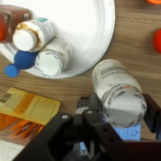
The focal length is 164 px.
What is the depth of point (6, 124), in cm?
33.3
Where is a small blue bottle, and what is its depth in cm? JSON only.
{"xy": [24, 59], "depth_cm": 23.2}
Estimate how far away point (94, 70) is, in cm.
20.5
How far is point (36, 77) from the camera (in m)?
0.340
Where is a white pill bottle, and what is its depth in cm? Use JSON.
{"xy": [114, 75], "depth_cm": 16.3}
